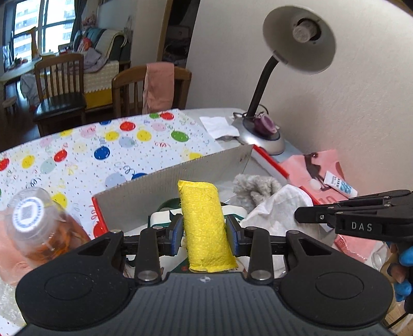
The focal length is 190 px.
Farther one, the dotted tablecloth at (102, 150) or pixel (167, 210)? the dotted tablecloth at (102, 150)
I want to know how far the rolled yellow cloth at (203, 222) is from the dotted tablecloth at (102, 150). about 35.8 centimetres
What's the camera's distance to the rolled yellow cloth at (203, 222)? about 14.2 centimetres
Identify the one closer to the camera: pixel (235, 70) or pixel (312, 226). pixel (312, 226)
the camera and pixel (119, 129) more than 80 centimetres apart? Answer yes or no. no
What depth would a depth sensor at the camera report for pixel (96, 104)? about 150.8 centimetres
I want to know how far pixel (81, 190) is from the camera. about 31.3 centimetres
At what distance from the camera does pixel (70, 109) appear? about 109.3 centimetres
